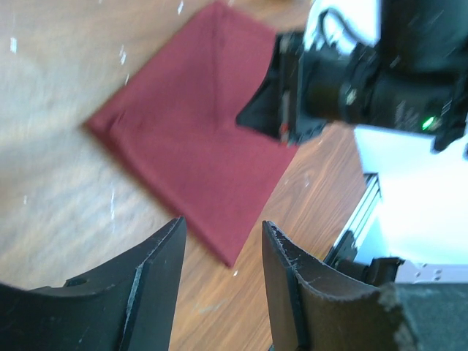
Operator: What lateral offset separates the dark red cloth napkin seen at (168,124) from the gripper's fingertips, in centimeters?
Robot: 6.4 centimeters left.
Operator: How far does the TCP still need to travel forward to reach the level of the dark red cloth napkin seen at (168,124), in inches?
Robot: 6.2 inches.
